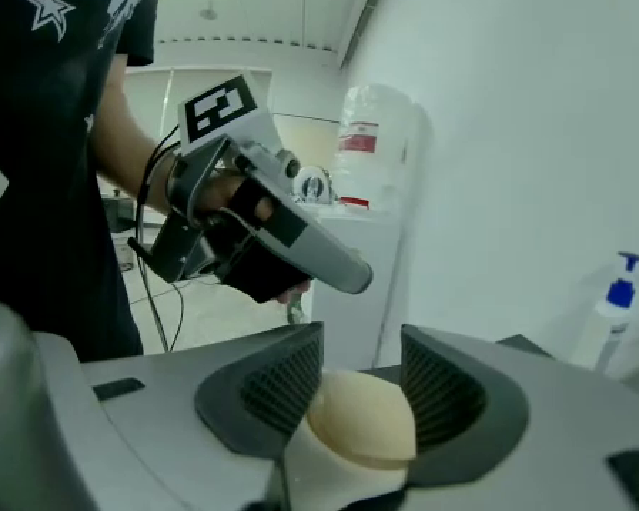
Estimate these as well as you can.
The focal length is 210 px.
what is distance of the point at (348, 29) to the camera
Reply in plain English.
Somewhere near 1.75 m.
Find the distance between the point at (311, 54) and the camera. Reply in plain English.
I'd estimate 2.64 m.
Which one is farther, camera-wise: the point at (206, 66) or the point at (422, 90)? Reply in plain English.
the point at (206, 66)
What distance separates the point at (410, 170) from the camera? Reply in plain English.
About 0.67 m.
